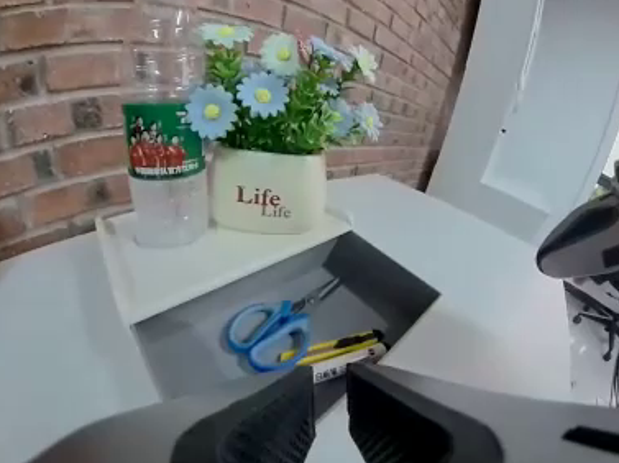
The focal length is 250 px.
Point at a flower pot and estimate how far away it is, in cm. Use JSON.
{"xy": [268, 189], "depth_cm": 21.3}
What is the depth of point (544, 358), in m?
0.236
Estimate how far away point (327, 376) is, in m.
0.182
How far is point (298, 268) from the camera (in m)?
0.271
